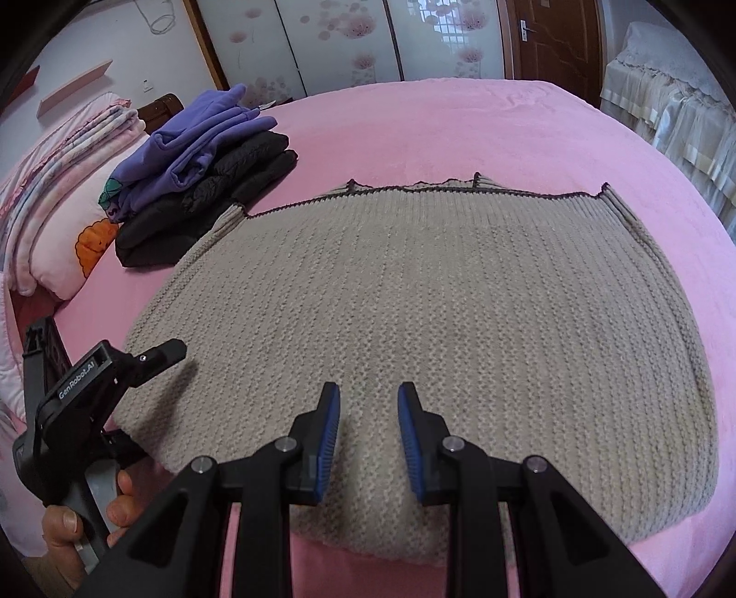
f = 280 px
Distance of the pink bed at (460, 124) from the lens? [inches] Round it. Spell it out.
Sixteen inches
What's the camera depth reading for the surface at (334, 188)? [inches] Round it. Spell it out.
Twelve inches
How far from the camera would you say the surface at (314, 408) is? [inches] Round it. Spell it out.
Five inches
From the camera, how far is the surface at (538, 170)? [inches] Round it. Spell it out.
Ten inches
